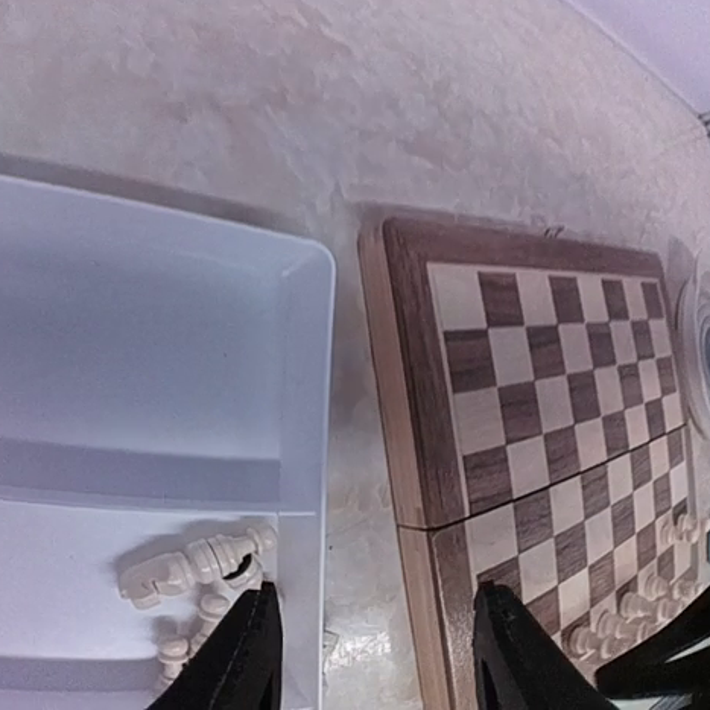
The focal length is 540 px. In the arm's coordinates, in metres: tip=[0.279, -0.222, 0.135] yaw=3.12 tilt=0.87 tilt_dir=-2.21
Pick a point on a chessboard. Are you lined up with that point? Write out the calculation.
Chessboard: pixel (535, 417)
Going straight down, the gripper lands at: (202, 539)
Offset right in the image ~ 0.173 m
Offset up in the image ~ 0.051 m
Image right, in the arm's axes = (cos(yaw), sin(yaw)) = (cos(3.12), sin(3.12)) = (-1.000, 0.022)
Image up, in the arm's axes = (-sin(yaw), cos(yaw)) = (-0.022, -1.000)
Move = offset right * image right + offset up * image up = 0.173 * (-1.000, 0.022) + 0.051 * (-0.022, -1.000) = (-0.174, -0.047) m
New position = tip + move = (0.279, -0.222) + (-0.174, -0.047) = (0.105, -0.269) m
Distance to move = sqrt((-0.174)**2 + (-0.047)**2) = 0.180 m
Lined up (within 0.02 m)? 0.180 >= 0.02, so no
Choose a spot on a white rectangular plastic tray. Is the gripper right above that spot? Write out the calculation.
White rectangular plastic tray: pixel (105, 367)
Going straight down, the gripper lands at: (202, 539)
Offset right in the image ~ -0.037 m
Offset up in the image ~ 0.064 m
Image right, in the arm's axes = (cos(yaw), sin(yaw)) = (cos(3.12), sin(3.12)) = (-1.000, 0.022)
Image up, in the arm's axes = (-sin(yaw), cos(yaw)) = (-0.022, -1.000)
Move = offset right * image right + offset up * image up = -0.037 * (-1.000, 0.022) + 0.064 * (-0.022, -1.000) = (0.036, -0.065) m
New position = tip + move = (0.279, -0.222) + (0.036, -0.065) = (0.315, -0.287) m
Distance to move = sqrt(0.036**2 + (-0.065)**2) = 0.074 m
Lined up (within 0.02 m)? 0.074 >= 0.02, so no
